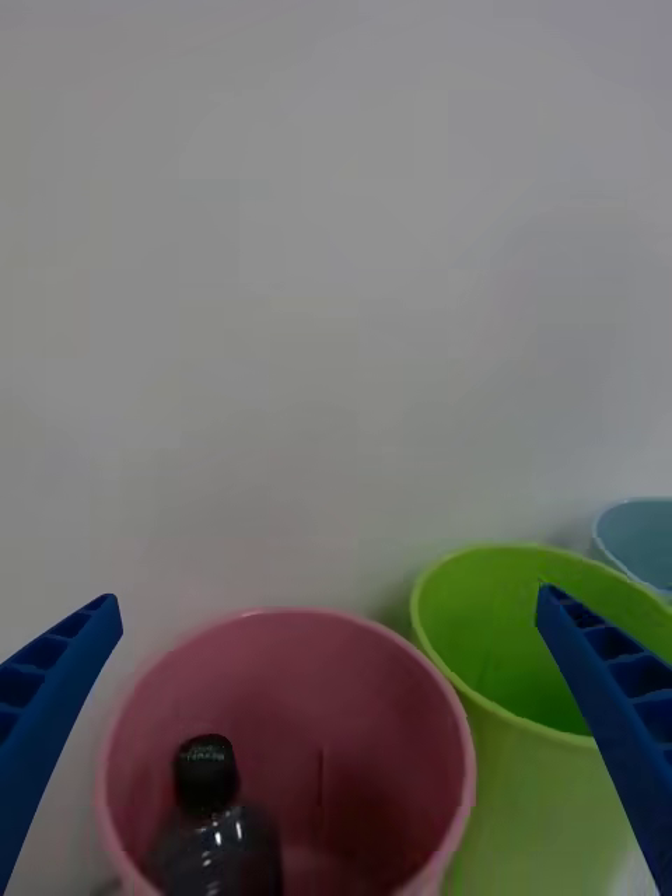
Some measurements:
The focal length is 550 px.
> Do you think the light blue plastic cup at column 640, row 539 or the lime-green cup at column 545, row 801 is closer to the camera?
the lime-green cup
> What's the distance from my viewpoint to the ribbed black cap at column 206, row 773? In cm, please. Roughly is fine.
28 cm
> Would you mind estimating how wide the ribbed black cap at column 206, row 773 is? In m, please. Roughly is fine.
0.03 m
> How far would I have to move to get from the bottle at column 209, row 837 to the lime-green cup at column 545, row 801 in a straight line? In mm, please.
169 mm
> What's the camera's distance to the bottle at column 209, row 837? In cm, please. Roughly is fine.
26 cm
